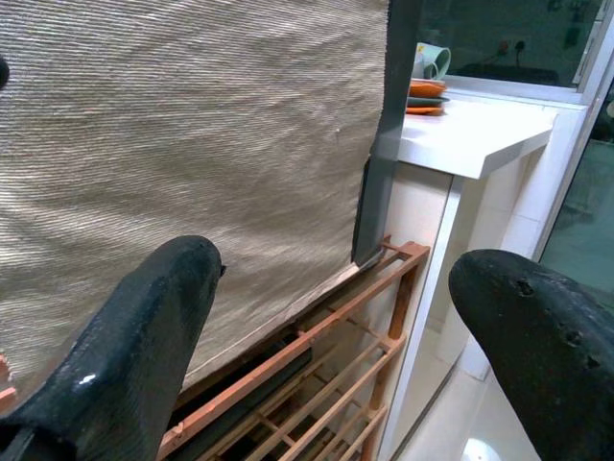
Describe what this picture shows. Two dark gripper fingers frame an indoor scene with a wrinkled beige-brown sheet with a dark edge, a reddish-brown slatted rack, and a white counter holding a few dishes by a window.
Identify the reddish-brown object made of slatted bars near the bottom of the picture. It is a slatted rack or shelf.
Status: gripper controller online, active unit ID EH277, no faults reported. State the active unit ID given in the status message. EH277
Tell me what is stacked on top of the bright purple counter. The counter is white rather than purple, and it holds a small stack of orange and dark dishes with a pale cup.
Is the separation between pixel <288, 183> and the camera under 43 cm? yep
